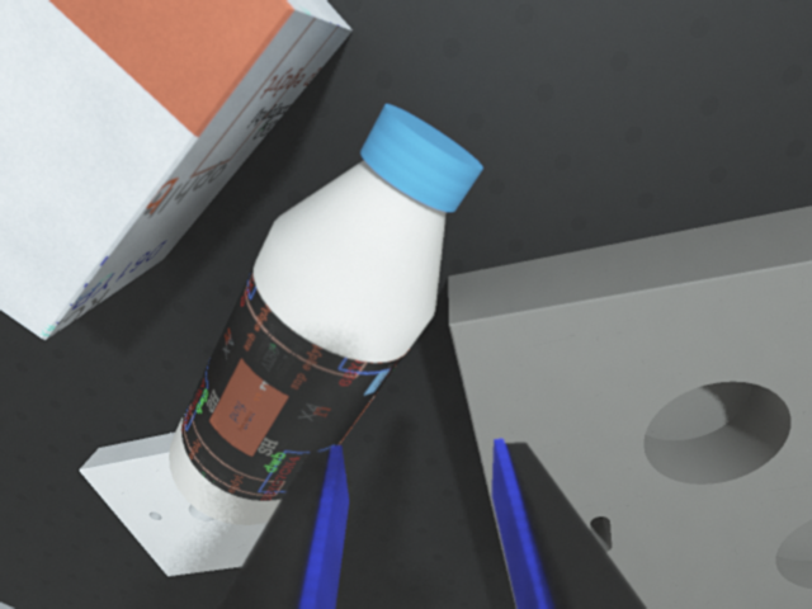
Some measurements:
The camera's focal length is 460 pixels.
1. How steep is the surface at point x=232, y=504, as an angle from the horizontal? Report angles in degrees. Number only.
7
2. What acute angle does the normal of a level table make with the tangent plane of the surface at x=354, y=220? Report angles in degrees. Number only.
54
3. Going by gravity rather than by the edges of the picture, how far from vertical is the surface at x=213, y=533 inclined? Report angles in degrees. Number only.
90
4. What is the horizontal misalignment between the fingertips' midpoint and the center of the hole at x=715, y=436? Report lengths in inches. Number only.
4
